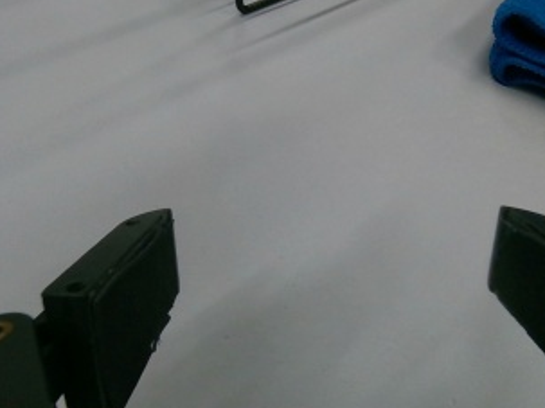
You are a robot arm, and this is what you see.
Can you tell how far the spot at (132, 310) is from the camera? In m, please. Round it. 0.07 metres.
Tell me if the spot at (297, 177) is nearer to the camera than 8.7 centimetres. Nope.
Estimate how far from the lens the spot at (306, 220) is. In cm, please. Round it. 15 centimetres.
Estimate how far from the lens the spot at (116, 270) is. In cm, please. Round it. 7 centimetres.
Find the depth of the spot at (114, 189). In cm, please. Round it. 15 centimetres.
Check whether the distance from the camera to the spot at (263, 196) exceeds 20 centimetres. Nope.
